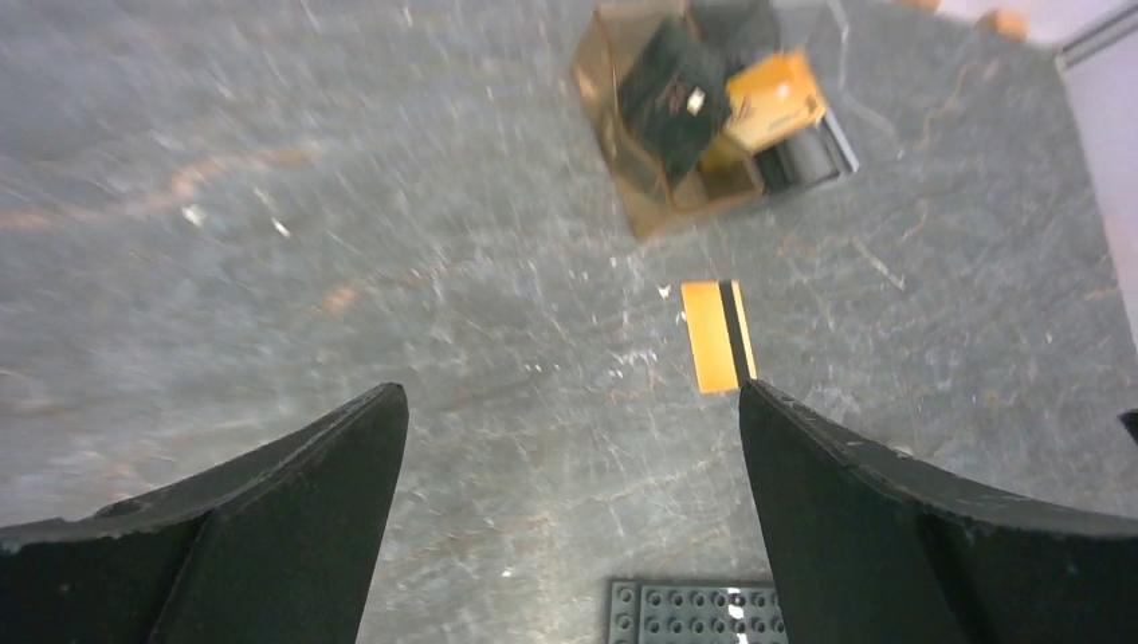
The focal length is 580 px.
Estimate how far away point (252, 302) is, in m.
0.341
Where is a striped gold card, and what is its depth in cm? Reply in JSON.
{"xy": [717, 334], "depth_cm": 45.1}
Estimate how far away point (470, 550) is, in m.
0.354
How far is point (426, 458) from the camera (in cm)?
35.7
